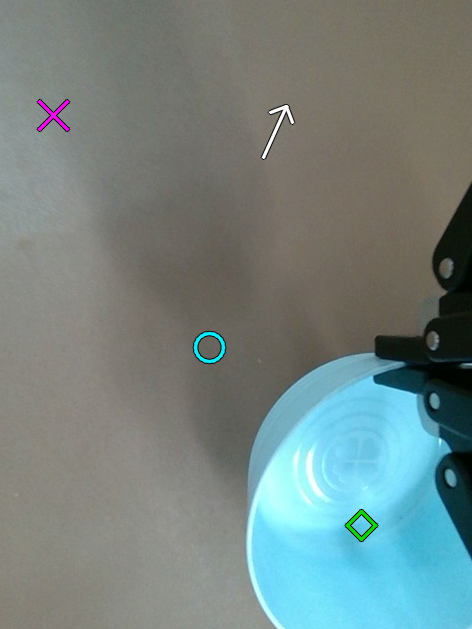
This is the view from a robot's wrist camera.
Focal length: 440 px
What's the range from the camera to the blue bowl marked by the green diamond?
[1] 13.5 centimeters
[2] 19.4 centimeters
[2] 19.4 centimeters
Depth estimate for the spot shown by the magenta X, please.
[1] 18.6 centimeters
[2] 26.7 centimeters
[2] 26.7 centimeters
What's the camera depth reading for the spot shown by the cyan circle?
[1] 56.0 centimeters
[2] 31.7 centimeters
[2] 31.7 centimeters
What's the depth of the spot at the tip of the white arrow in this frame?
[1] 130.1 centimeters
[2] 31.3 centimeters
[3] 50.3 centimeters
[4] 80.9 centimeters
[2] 31.3 centimeters
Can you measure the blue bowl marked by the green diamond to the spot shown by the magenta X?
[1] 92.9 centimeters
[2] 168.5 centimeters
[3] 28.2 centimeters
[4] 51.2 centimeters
[3] 28.2 centimeters
